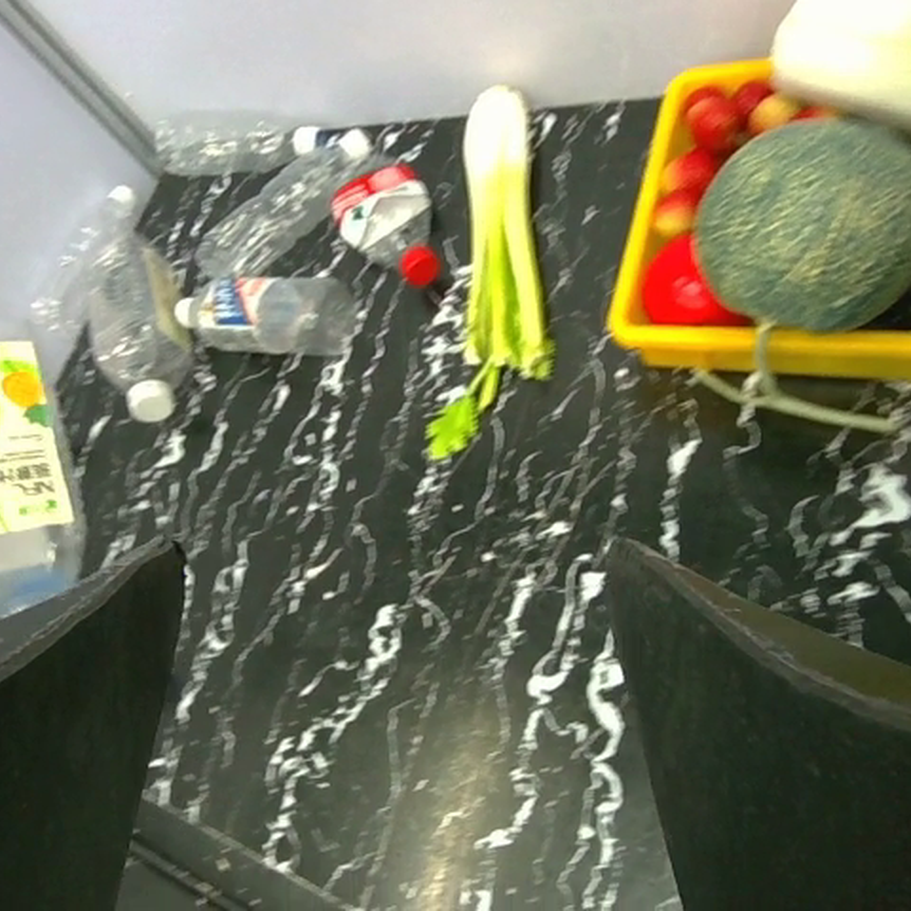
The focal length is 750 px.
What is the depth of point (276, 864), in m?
0.53
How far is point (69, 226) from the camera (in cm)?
91.7
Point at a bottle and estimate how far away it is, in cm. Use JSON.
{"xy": [240, 314], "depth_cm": 68.5}
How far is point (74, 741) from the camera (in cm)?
9.9
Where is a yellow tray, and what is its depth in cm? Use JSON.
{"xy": [868, 355], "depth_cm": 44.1}
